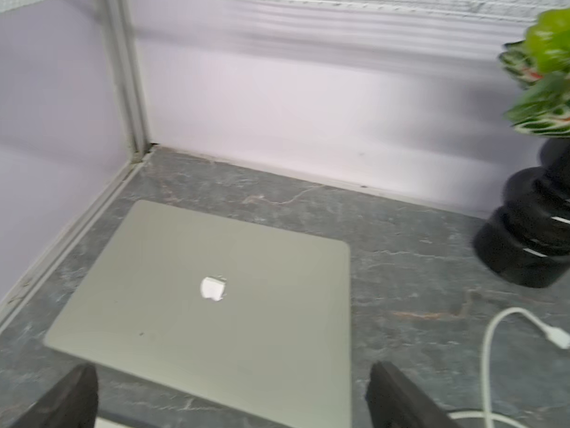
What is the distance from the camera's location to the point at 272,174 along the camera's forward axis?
1.767 feet

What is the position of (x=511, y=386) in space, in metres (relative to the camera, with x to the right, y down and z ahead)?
(0.212, 0.155, 0.358)

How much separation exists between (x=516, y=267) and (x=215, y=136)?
450 millimetres

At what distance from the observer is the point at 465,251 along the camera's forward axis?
47.8cm

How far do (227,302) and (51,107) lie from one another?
1.093 ft

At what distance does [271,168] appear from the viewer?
0.55 m

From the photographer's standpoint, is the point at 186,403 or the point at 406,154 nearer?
the point at 186,403

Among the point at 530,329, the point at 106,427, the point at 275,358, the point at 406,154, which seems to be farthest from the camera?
the point at 406,154

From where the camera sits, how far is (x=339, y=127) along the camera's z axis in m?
0.51

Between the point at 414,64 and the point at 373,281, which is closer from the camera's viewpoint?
the point at 373,281

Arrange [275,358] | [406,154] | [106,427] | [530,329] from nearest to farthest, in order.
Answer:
[106,427], [275,358], [530,329], [406,154]

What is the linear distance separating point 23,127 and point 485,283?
597mm

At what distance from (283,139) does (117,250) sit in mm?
311

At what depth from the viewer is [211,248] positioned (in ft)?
1.31

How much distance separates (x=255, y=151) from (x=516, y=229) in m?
0.36

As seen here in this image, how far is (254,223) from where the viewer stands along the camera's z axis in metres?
0.44

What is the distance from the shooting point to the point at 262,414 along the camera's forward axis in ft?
0.95

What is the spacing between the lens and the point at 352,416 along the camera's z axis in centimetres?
31.1

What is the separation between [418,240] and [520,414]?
7.78 inches

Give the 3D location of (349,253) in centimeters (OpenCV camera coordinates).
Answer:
(7.7, 4.6, 42.6)

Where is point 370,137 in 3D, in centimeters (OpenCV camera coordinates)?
(12.6, -11.2, 51.7)

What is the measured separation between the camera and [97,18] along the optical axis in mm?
414

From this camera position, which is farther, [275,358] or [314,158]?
[314,158]
